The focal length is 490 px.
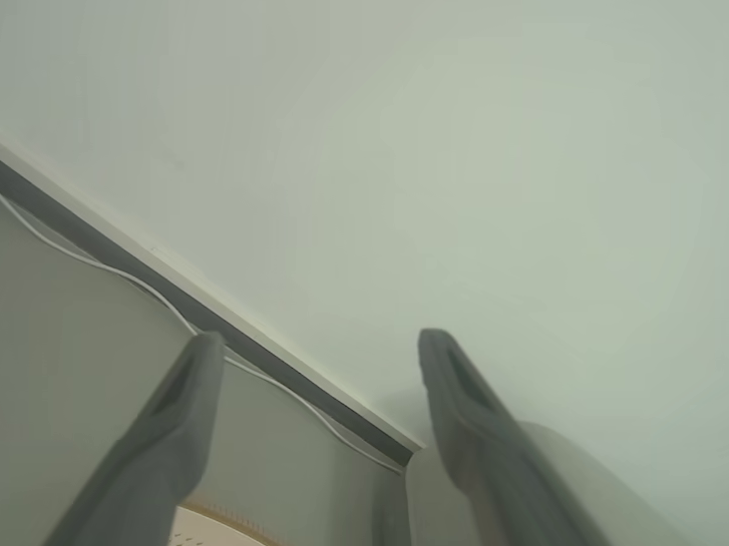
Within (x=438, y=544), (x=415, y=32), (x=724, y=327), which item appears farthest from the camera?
(x=724, y=327)

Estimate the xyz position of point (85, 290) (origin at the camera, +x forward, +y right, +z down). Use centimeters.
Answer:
(64.9, -38.4, 2.3)

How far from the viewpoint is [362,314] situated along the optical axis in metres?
0.763

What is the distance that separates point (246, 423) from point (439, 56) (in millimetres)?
559

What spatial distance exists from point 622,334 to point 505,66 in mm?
452

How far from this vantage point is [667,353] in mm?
787

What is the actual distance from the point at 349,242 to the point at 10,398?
0.450m

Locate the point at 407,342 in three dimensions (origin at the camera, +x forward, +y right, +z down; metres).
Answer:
(0.792, 0.071, 0.113)

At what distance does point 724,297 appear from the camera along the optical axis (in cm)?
72.2

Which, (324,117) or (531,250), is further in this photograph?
(531,250)

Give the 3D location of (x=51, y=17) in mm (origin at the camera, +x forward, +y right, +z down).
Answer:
(534, -349, -288)

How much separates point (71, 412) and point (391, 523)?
0.497 m

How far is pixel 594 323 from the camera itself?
29.83 inches

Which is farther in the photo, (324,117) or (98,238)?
(98,238)

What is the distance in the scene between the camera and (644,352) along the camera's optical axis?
30.95 inches

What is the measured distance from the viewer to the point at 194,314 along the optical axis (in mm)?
752

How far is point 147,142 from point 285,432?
47.7 cm

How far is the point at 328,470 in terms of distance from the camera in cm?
79.4

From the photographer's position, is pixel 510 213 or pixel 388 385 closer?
pixel 510 213

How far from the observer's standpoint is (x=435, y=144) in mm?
612

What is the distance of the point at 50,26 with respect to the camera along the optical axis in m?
0.539

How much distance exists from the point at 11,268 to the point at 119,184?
0.571 ft

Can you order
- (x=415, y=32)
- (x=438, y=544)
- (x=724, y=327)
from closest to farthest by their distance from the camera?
(x=415, y=32) → (x=438, y=544) → (x=724, y=327)
